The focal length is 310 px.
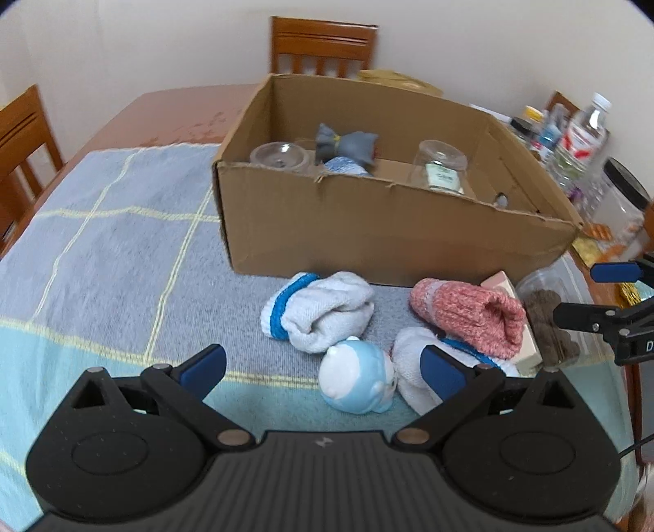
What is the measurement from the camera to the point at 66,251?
0.237 metres

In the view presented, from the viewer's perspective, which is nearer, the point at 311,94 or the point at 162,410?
the point at 162,410

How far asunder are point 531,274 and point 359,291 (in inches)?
6.85

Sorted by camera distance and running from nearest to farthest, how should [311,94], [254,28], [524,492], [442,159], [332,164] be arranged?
[524,492] → [442,159] → [332,164] → [311,94] → [254,28]

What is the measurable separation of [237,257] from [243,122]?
10.6 cm

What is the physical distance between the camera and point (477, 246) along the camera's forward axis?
207mm

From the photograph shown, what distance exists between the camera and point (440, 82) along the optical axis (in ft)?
3.376

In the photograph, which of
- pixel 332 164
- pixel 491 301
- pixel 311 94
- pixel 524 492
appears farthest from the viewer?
pixel 311 94

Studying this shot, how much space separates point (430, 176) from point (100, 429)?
0.273 metres

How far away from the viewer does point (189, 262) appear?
0.252m

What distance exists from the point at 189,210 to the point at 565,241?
36.2 cm

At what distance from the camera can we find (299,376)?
0.664ft

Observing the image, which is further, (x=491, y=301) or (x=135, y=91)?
(x=135, y=91)

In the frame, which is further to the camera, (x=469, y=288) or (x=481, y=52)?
(x=481, y=52)

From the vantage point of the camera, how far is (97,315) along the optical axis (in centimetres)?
20.4

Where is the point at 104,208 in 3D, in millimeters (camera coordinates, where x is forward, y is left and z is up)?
(281, 255, 79)

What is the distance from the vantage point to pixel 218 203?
0.617 feet

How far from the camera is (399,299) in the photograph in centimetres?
25.3

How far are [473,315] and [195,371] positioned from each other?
5.94 inches

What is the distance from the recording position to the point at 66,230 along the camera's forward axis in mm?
254

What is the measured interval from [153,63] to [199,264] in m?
1.227

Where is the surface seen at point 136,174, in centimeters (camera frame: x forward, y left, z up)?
(32.4, 24.1, 13.1)

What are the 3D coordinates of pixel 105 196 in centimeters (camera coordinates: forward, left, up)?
(29.3, 26.6, 9.7)
